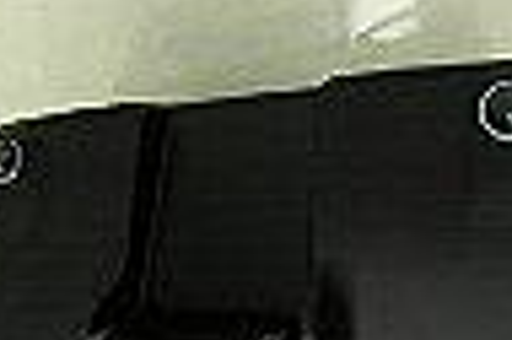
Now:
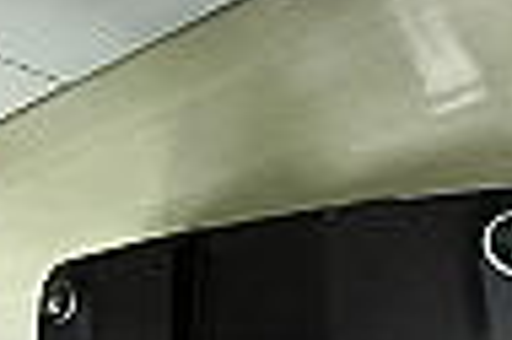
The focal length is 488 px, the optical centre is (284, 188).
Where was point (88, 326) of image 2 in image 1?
[35, 189]
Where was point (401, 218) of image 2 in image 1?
[396, 86]
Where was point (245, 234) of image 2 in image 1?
[221, 110]
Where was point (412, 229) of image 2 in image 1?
[407, 96]
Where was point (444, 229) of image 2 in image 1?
[439, 97]
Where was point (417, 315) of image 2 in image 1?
[404, 178]
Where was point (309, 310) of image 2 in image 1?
[287, 181]
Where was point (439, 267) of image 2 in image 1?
[430, 132]
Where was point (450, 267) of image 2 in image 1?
[441, 132]
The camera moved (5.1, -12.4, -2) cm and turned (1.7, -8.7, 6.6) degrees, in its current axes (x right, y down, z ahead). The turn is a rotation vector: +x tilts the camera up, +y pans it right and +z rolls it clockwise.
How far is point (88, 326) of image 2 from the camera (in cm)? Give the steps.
Match in image 1: (35, 189)
Lens distortion: small
Corrected for the turn = (35, 189) rotated by (-1.7, 8.7, -6.6) degrees = (124, 226)
Disparity in y = 226 - 326 = -100 px
Pixels from centre = 226 - 188 = 38 px
Depth = (focal length · move down - pixels from centre · move ahead) / disparity = (488 · (-12.4) - 38 · (-2)) / (-100) = (-6051.2 - (-76)) / (-100) = -5975.2 / (-100) = 59.8 cm
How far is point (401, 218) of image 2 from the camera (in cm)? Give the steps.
Match in image 1: (396, 86)
Lens distortion: small
Corrected for the turn = (396, 86) rotated by (-1.7, 8.7, -6.6) degrees = (464, 80)
Disparity in y = 80 - 218 = -138 px
Pixels from centre = 80 - 188 = -108 px
Depth = (focal length · move down - pixels from centre · move ahead) / disparity = (488 · (-12.4) - (-108) · (-2)) / (-138) = (-6051.2 - 216) / (-138) = -6267.2 / (-138) = 45.4 cm
